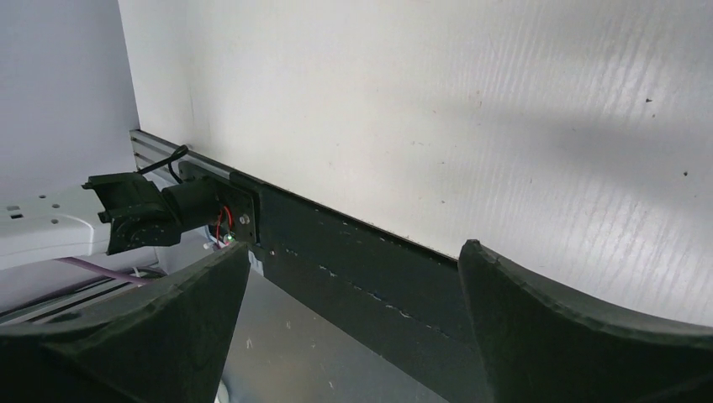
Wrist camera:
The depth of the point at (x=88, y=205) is 39.4 cm.
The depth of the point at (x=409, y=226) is 29.3 cm.
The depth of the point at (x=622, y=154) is 18.7 cm.
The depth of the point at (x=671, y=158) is 17.4 cm.
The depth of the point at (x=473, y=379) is 28.9 cm.
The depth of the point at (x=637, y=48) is 17.2 cm.
